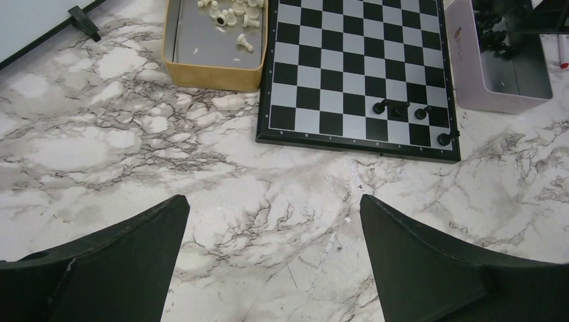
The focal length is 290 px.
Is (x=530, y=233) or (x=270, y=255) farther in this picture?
(x=530, y=233)

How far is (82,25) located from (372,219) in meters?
0.402

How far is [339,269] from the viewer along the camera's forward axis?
347 mm

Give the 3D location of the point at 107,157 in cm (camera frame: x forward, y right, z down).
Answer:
(33.4, -20.9, -0.8)

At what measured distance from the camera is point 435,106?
412 mm

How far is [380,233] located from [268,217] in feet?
0.788

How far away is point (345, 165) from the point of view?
0.383m

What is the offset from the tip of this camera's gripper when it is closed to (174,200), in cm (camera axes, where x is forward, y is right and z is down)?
(-1.5, -4.5, -0.2)

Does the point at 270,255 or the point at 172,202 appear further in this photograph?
the point at 270,255

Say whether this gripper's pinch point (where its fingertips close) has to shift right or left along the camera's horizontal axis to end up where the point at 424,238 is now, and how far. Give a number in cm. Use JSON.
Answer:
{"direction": "right", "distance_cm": 4.9}

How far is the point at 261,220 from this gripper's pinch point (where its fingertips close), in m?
0.204

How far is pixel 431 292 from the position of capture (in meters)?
0.078

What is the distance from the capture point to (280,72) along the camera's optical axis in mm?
383

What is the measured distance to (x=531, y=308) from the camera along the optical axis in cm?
5.1

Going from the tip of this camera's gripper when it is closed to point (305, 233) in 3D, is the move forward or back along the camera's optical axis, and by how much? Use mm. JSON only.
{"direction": "forward", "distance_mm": 202}

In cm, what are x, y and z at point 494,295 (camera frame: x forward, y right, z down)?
(5.5, 4.0, 2.5)

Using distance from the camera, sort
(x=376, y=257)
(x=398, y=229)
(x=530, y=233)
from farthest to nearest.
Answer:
(x=530, y=233), (x=376, y=257), (x=398, y=229)

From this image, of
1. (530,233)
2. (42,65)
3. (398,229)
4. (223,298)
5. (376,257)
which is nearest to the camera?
(398,229)

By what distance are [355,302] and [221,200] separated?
0.651 ft

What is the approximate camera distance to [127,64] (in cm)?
36.7

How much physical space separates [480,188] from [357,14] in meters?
0.310

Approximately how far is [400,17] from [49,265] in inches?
19.95

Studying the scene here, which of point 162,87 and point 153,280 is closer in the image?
point 153,280

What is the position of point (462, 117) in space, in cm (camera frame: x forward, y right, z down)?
(43.6, 26.5, -7.1)

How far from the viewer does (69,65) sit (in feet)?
1.161

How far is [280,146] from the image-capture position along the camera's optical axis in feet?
1.228

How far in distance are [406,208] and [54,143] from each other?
43.6 centimetres
